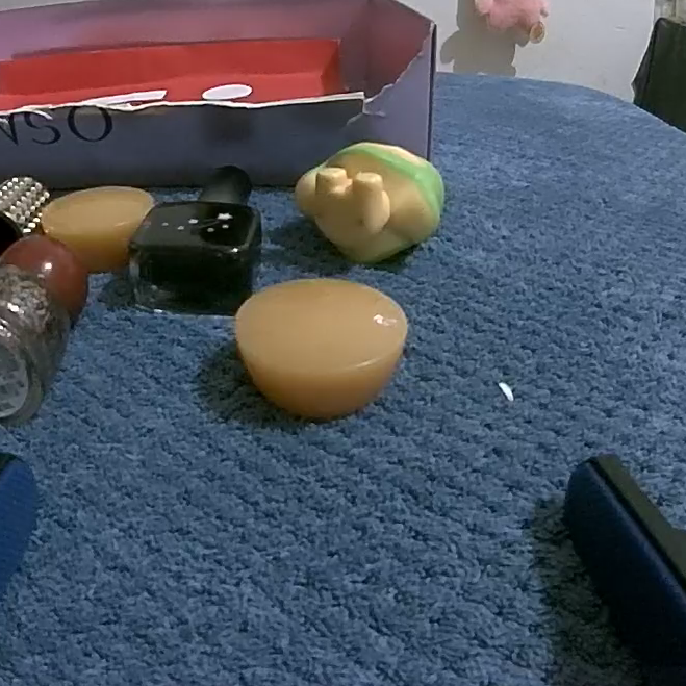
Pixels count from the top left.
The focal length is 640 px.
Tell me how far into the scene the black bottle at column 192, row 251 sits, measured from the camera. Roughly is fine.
17 centimeters
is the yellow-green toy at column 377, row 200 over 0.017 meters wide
yep
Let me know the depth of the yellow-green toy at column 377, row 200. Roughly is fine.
18 centimeters
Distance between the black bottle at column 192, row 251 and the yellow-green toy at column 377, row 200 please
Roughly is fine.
5 centimeters
